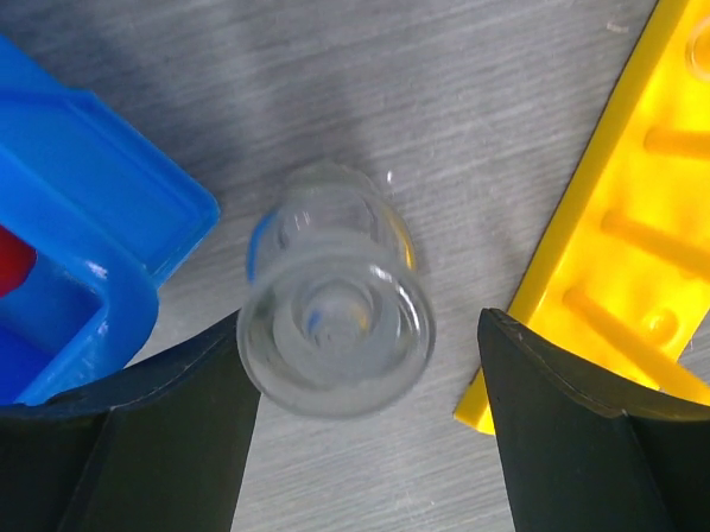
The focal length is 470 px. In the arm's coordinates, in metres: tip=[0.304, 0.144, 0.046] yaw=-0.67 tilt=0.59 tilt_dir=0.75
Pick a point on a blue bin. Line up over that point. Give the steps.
Blue bin: pixel (90, 234)
Where the gripper would land: (373, 319)
Error right in the picture ≈ -0.064 m
Error up in the picture ≈ 0.037 m
Picture right, in the arm's axes = (cos(yaw), sin(yaw)) = (cos(-0.67), sin(-0.67)) = (0.784, -0.621)
Picture up, in the arm's axes = (-sin(yaw), cos(yaw)) = (0.621, 0.784)
Move = error right · picture right + error up · picture up = -0.064 · (0.784, -0.621) + 0.037 · (0.621, 0.784) = (-0.027, 0.069) m
New position = tip + move = (0.304, 0.144) + (-0.027, 0.069) = (0.277, 0.213) m
Distance to move = √((-0.027)² + 0.069²) = 0.074 m
Lined up before the move (within 0.02 m)? 0.074 ≥ 0.02, so no
